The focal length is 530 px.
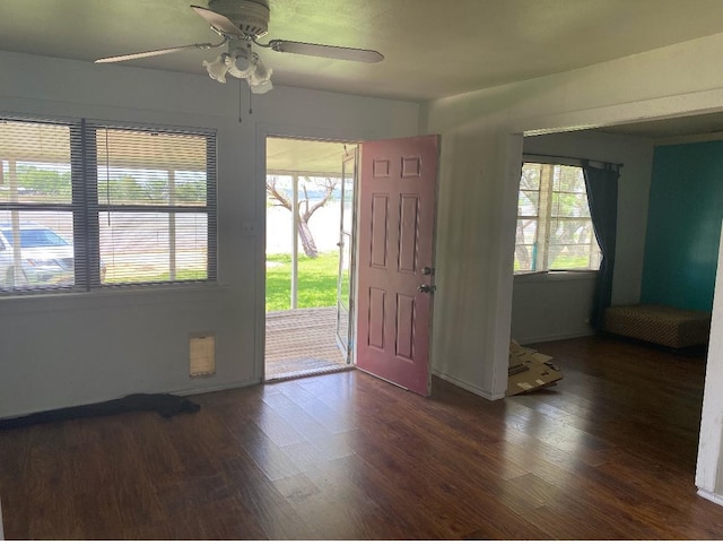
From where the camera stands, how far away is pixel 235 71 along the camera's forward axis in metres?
2.19

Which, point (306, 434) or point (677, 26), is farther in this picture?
point (306, 434)

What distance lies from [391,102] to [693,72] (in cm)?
234

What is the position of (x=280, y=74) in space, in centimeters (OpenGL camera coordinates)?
(-55, 136, -362)

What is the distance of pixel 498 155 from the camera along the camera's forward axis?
3842 millimetres

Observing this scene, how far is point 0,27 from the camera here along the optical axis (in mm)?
2688

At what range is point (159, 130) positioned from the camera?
12.0 ft

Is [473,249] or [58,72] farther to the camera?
[473,249]

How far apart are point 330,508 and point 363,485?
0.86ft

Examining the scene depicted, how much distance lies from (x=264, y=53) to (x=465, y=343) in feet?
8.52

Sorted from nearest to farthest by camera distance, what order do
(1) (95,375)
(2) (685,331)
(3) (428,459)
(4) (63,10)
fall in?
(4) (63,10) → (3) (428,459) → (1) (95,375) → (2) (685,331)

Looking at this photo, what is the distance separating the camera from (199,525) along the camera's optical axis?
2.36 metres

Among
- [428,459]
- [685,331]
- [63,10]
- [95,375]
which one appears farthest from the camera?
[685,331]

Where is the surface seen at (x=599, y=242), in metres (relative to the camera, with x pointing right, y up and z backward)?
(2.71, 0.34, -6.00)

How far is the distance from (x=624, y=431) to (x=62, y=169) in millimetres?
4042

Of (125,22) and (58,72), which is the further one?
(58,72)

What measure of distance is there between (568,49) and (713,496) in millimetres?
2420

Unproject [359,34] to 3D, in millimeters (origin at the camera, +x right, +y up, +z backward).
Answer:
(-8, 1190, -2637)

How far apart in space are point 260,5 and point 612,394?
3765 millimetres

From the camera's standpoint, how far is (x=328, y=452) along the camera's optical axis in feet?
10.1

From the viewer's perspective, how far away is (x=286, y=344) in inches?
216

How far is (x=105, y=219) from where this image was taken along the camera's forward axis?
3562 mm

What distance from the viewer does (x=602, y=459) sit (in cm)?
307
